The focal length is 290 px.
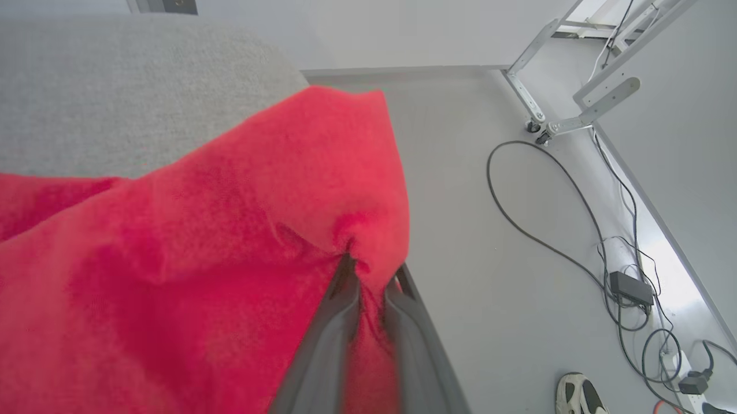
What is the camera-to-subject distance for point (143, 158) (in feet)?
0.594

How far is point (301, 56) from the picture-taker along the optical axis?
2.155ft

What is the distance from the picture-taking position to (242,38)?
28.5 centimetres

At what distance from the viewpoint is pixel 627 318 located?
2.064 feet

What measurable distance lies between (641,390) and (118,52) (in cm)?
99.9

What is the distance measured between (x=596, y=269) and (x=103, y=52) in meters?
0.936

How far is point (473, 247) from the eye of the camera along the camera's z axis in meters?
0.613

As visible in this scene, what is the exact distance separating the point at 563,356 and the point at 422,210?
406 mm

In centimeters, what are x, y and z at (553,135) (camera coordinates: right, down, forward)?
(55.8, -21.4, 84.3)

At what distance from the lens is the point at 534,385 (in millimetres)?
515

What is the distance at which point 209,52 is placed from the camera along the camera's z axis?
25.5cm

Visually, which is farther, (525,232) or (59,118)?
(525,232)

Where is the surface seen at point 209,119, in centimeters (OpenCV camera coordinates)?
(-12.2, -6.8, 21.6)

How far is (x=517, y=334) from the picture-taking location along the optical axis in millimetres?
551

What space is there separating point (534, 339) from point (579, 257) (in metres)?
0.263

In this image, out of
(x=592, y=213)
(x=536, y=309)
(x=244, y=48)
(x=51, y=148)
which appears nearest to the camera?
(x=51, y=148)

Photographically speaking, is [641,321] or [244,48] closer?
[244,48]
